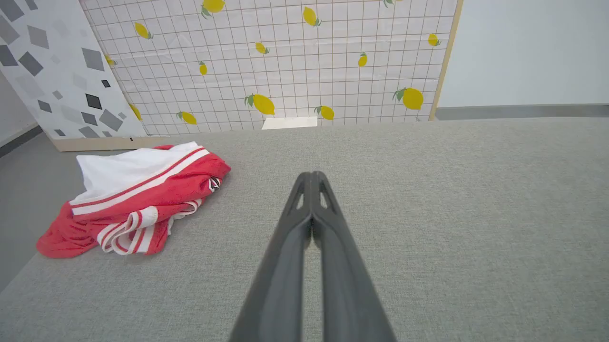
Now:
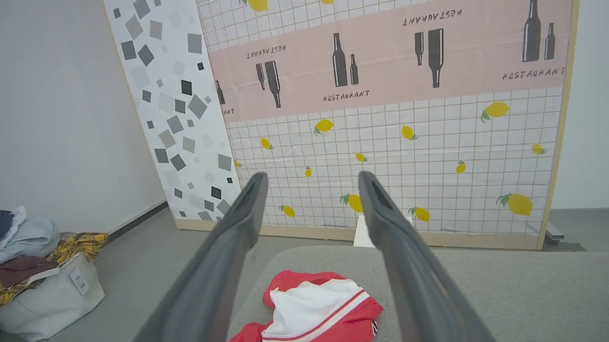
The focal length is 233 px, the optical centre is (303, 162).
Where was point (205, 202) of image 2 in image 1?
[84, 115]
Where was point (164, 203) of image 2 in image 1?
[37, 125]
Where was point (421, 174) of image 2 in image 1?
[325, 68]
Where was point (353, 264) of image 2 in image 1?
[222, 141]
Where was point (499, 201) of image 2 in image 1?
[395, 96]
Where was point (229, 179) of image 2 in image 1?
[105, 82]
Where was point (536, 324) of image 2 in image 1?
[382, 168]
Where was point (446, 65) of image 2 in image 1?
out of view
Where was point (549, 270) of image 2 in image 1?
[409, 130]
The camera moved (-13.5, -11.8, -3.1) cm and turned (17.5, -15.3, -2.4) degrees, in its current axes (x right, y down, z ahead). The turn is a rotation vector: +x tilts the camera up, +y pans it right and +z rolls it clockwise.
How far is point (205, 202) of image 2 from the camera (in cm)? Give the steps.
In image 1: (84, 115)
Lens distortion: too large to triangulate
Depth by eye ≈ 127.7 cm
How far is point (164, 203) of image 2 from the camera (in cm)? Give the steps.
In image 1: (37, 125)
Lens distortion: too large to triangulate
Depth by eye ≈ 175.0 cm
